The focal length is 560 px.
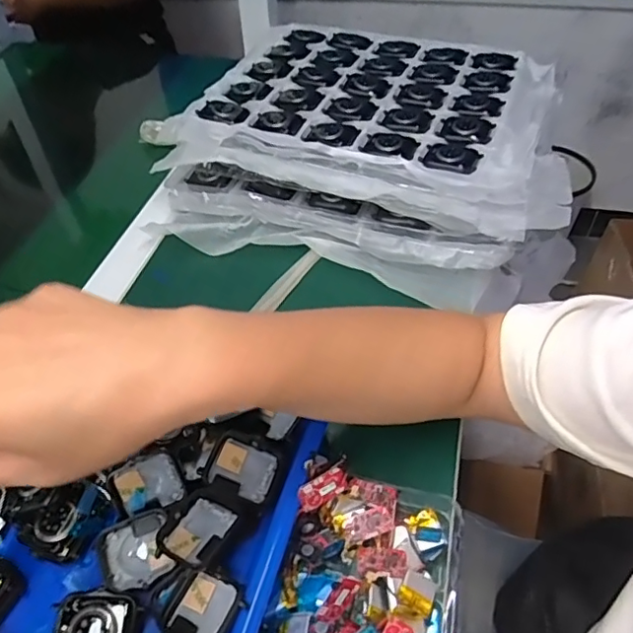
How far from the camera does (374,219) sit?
1.566ft

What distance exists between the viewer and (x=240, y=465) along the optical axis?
33.2cm

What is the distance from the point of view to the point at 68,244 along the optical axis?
94.8cm

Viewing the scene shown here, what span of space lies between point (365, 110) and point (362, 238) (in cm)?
12.0

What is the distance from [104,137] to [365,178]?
945 mm

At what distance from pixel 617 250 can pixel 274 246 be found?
1.881 feet

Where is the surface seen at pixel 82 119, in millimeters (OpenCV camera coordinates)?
(-497, -417, 1178)

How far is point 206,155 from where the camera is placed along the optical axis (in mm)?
492

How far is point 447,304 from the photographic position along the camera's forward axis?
46.1 centimetres

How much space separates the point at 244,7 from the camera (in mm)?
672

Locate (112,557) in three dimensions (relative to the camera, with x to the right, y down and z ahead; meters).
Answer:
(-0.114, 0.135, 0.311)

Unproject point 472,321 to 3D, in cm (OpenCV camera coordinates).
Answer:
(9.7, 0.3, 34.6)

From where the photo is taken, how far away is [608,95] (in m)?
0.98

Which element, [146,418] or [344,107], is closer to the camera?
[146,418]

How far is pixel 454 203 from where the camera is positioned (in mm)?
443

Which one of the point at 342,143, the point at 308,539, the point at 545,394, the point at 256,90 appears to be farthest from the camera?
the point at 256,90

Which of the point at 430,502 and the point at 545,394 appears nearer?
the point at 545,394

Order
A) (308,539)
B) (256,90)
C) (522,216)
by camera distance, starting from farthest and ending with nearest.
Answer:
(256,90) > (522,216) > (308,539)

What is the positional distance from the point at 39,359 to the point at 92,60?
1054mm

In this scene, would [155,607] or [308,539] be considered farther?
[308,539]

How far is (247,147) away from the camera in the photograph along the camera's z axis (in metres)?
0.49

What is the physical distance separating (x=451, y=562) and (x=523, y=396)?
10.3 centimetres

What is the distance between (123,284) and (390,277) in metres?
0.23
